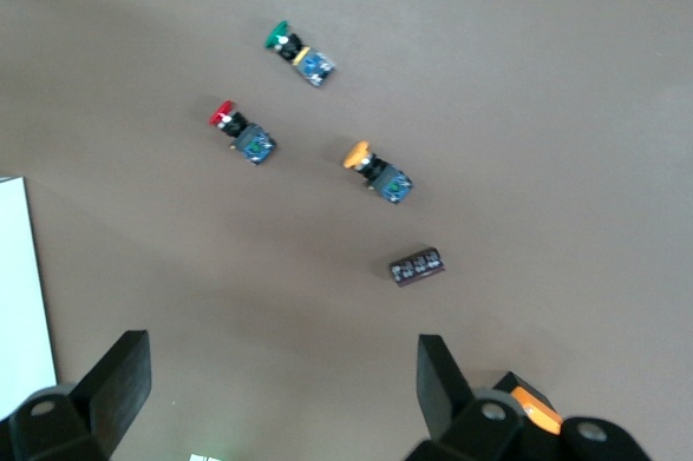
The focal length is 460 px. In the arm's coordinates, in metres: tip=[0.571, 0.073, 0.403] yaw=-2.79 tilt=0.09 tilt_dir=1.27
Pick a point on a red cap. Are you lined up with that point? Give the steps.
Red cap: at (227, 106)
Going straight down, the gripper lands at: (324, 165)
Offset right in the picture ≈ -0.111 m
Offset up in the picture ≈ 0.074 m
Picture right, in the arm's axes = (cos(yaw), sin(yaw)) = (cos(-2.79), sin(-2.79)) = (-0.939, -0.344)
Picture up, in the arm's axes = (-sin(yaw), cos(yaw)) = (0.344, -0.939)
Move = offset right · picture right + offset up · picture up = -0.111 · (-0.939, -0.344) + 0.074 · (0.344, -0.939) = (0.130, -0.031) m
Goal = tip + move = (0.571, 0.073) + (0.130, -0.031) = (0.701, 0.042) m
Distance to move = √(0.130² + (-0.031)²) = 0.134 m
Lined up (within 0.02 m)? 0.134 ≥ 0.02, so no
